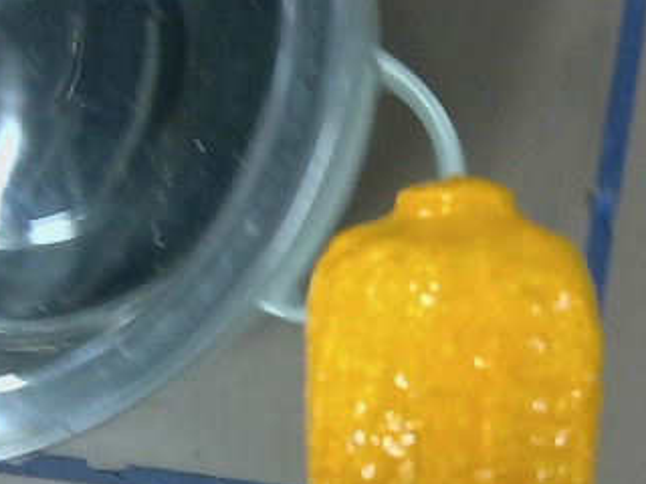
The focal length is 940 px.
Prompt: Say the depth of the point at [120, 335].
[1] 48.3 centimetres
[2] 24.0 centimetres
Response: [2]

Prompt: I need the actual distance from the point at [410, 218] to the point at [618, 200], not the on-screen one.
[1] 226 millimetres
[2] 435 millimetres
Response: [1]

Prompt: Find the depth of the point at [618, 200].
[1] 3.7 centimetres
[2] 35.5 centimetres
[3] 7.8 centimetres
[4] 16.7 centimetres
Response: [2]

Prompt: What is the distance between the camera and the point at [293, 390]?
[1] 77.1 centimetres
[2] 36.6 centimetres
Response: [2]

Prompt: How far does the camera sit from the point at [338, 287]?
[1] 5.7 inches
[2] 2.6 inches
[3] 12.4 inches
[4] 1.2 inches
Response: [1]

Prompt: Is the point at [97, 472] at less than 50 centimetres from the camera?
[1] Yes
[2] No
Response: [1]

